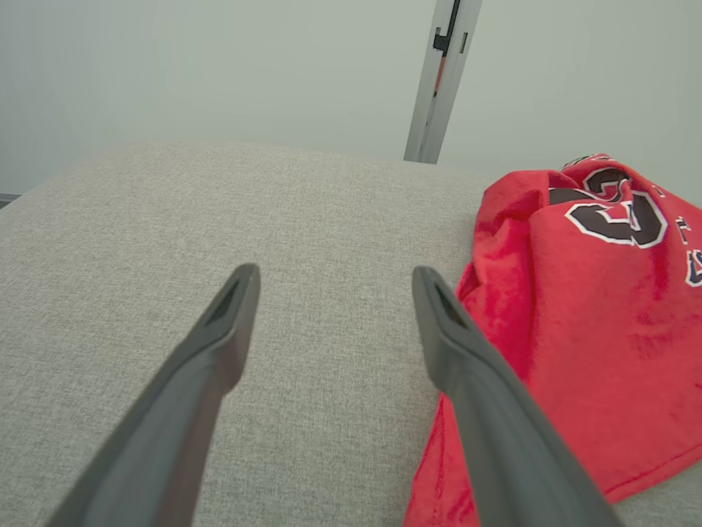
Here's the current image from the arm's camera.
From the camera's viewpoint, the farther of point (x=344, y=480) and point (x=371, y=356) is point (x=371, y=356).
The range offset of point (x=547, y=93) beyond point (x=648, y=337) is 521 mm.
Between point (x=202, y=299) and point (x=226, y=370), the one that comes first in depth is point (x=226, y=370).
Measured from the camera, the jersey at (x=612, y=323) is 230 mm away.
The depth of point (x=101, y=337) is 212 mm.
The Euclidean distance from point (x=226, y=370) to the jersey at (x=612, y=323) measures 235 mm.
